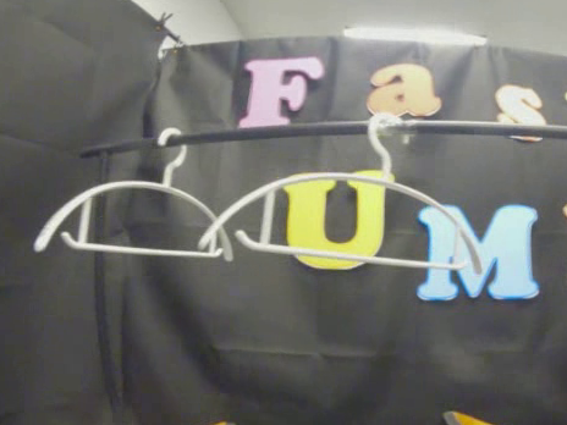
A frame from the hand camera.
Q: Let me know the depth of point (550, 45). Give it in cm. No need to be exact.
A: around 223 centimeters
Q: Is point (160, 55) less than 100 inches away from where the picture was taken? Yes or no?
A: yes
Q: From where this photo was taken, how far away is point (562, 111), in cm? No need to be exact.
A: around 98 centimeters
